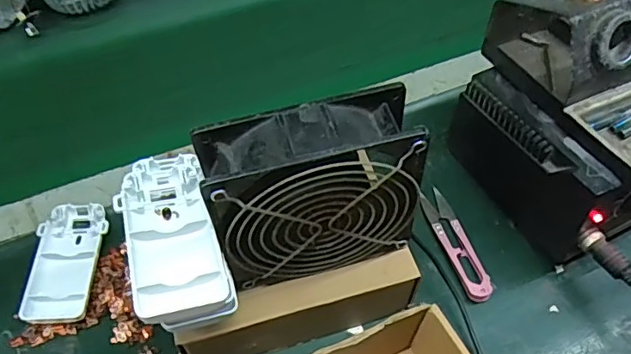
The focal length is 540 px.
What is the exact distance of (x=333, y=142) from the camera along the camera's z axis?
0.271 m

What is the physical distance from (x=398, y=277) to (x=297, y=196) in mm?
111

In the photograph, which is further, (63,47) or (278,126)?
(63,47)

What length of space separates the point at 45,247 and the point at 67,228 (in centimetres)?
2.3

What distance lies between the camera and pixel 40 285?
395 mm

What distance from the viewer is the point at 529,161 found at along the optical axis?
392 mm

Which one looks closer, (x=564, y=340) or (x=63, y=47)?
(x=564, y=340)

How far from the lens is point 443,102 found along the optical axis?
0.514 metres

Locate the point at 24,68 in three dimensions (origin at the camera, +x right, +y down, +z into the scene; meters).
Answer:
(-0.313, -0.117, 0.580)

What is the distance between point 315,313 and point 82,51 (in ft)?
1.345

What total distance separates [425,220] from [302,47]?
318mm

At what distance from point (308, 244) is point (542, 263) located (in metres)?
0.209

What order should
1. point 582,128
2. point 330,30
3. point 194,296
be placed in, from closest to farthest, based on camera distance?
point 194,296, point 582,128, point 330,30

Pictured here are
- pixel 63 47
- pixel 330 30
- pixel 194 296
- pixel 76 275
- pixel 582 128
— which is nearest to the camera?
pixel 194 296

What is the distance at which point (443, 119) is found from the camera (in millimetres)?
506

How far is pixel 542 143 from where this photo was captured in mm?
382

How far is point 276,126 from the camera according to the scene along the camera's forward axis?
0.922 feet

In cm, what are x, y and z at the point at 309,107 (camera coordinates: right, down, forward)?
(-0.3, -3.7, 28.5)

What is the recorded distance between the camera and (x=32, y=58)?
0.585 metres

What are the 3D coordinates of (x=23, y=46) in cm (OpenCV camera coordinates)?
(-31.9, -14.2, 58.8)

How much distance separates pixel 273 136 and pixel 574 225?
231mm

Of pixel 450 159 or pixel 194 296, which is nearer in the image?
pixel 194 296

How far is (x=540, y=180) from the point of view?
1.276 ft
